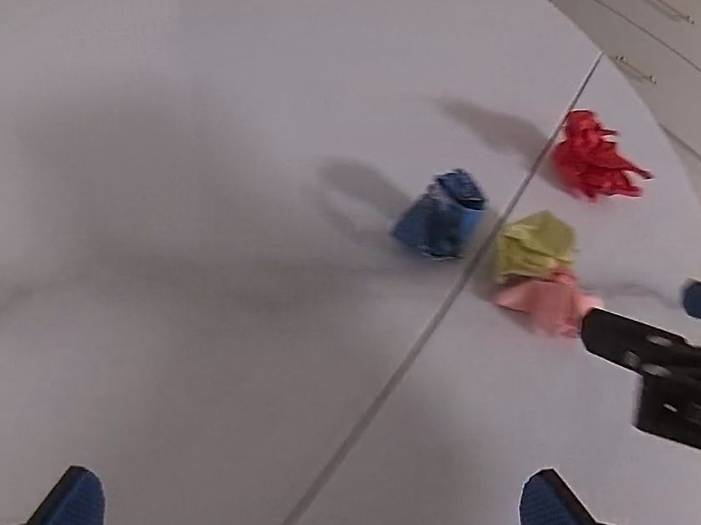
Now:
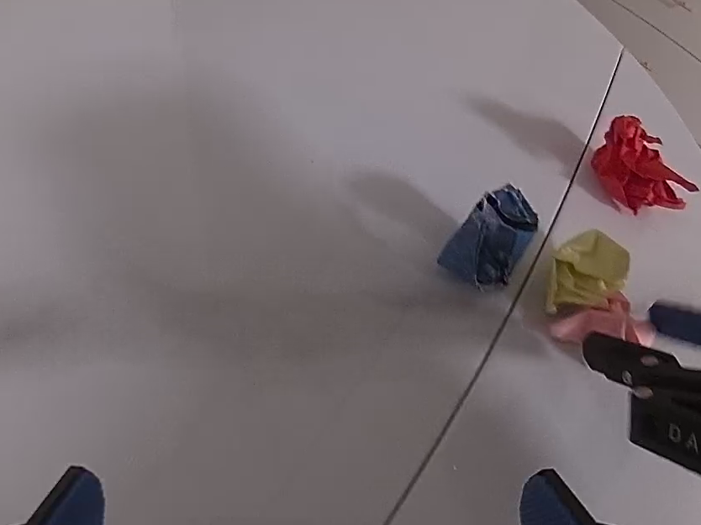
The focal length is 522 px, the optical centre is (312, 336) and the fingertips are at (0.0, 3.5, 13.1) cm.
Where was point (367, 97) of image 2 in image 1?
[343, 97]
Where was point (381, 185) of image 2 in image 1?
[349, 172]
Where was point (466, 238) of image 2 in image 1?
[418, 214]
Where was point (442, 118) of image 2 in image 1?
[410, 116]
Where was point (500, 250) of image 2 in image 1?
[451, 227]
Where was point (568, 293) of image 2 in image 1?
[516, 266]
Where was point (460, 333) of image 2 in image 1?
[414, 298]
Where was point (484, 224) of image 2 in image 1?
[435, 203]
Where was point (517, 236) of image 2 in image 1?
[466, 213]
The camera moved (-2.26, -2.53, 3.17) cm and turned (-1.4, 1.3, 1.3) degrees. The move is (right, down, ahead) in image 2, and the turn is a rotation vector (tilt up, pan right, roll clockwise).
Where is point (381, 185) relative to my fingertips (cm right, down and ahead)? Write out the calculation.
Match in image 1: (349, 172)
Lens distortion: small
With the camera's turn undone = (349, 172) rotated by (1.4, -1.3, -1.3) degrees = (333, 157)
Disparity in x = 333 - 381 = -48 px
Pixels from centre = 333 - 312 = 21 px
Depth = (focal length × move right - pixels from centre × move ahead) / disparity = (522 × (-2.26) - 21 × 3.17) / (-48) = (-1179.72 - 66.57) / (-48) = -1246.29 / (-48) = 26.0 cm
Right of the camera ≈ 3.5 cm
Down from the camera ≈ -7.8 cm
From the fingertips = (right, down, depth) - fingertips = (3.5, -7.8, 26.0) - (0.0, 3.5, 13.1) = (3.5, -11.3, 12.9) cm
Would closing now pinch that exact spot? no
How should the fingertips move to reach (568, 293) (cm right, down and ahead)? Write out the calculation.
Match in image 1: (516, 266)
Lens distortion: too large to triangulate
Estimated depth ≈ 22.9 cm
Right of the camera ≈ 12.3 cm
Down from the camera ≈ -2.1 cm
From the fingertips = (right, down, depth) - fingertips = (12.3, -2.1, 22.9) - (0.0, 3.5, 13.1) = (12.3, -5.6, 9.8) cm
Would closing now pinch that exact spot? no
